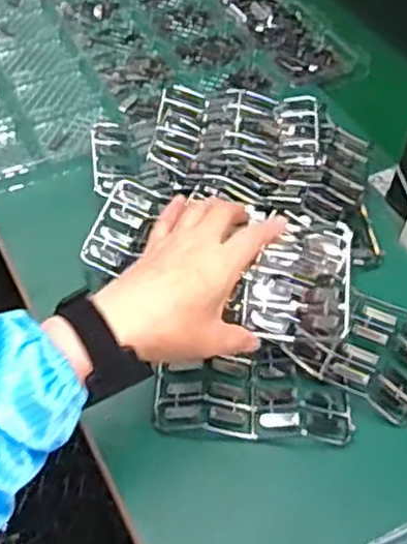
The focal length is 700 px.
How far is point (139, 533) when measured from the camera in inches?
19.40

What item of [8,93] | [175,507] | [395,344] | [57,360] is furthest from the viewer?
[8,93]

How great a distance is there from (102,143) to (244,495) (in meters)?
0.343

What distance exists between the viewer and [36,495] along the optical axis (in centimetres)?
112.0

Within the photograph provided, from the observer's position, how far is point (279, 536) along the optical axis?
1.635 feet

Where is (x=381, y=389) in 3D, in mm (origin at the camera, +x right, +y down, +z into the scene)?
(134, 87, 545)

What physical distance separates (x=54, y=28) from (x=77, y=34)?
0.032 metres

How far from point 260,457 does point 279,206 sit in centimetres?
22.1

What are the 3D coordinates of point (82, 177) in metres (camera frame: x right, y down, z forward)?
(-0.119, -0.093, 0.682)

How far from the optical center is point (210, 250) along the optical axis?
46.9 centimetres

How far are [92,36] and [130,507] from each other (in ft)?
1.834

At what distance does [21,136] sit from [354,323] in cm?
38.7

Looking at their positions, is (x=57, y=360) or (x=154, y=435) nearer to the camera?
(x=57, y=360)

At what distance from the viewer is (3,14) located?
84.7 cm

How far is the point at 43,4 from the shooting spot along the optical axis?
865 mm

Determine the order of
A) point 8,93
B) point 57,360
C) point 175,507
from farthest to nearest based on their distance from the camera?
point 8,93 → point 175,507 → point 57,360

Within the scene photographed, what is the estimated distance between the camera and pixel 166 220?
0.519 meters

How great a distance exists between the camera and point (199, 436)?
0.532 m

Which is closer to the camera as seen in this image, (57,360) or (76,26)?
(57,360)

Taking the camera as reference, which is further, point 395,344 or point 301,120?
point 301,120

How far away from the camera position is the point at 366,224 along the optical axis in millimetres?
657

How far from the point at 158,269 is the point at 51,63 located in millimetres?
435

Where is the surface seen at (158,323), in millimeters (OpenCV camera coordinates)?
(-27, 30, 429)
